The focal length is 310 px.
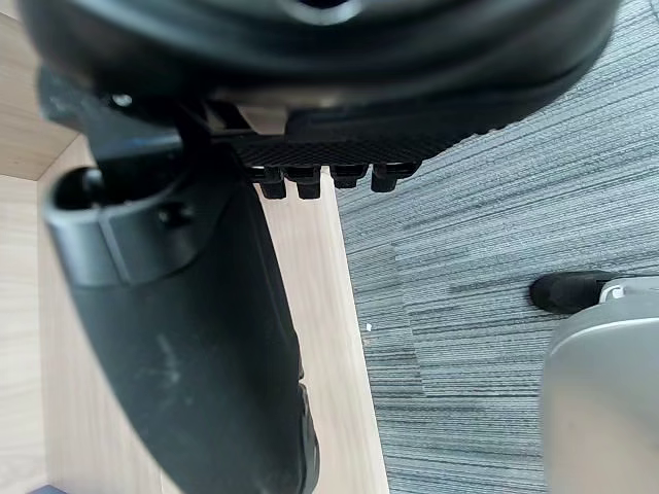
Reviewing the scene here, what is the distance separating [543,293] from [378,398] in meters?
0.38

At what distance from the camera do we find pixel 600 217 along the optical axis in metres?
0.48

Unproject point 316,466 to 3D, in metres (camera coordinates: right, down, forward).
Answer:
(-0.006, 0.069, 0.099)

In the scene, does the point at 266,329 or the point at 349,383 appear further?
the point at 349,383

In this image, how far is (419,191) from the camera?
0.63 m

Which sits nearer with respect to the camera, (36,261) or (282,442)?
(282,442)

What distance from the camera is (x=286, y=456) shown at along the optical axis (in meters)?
0.08

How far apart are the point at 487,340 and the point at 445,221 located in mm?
228

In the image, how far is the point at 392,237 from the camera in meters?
0.66

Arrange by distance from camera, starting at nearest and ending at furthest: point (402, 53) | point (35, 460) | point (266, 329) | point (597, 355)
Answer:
point (402, 53)
point (266, 329)
point (597, 355)
point (35, 460)

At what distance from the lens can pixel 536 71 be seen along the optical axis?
2.01 inches

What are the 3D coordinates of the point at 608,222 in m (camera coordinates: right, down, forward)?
(0.414, -0.041, 0.472)

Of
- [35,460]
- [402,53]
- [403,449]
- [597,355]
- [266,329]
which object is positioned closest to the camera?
[402,53]

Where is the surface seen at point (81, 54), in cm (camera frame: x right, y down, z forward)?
(-3.4, -2.6, 4.1)

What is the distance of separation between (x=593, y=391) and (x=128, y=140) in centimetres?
16.1

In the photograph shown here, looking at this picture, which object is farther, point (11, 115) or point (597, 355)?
point (11, 115)

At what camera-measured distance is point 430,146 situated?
0.07 metres

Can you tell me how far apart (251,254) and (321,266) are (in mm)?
628

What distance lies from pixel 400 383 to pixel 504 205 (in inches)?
15.67

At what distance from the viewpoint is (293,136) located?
0.06m

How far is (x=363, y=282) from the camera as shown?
691 millimetres

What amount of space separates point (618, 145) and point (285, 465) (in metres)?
0.63

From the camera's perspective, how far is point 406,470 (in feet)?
2.04
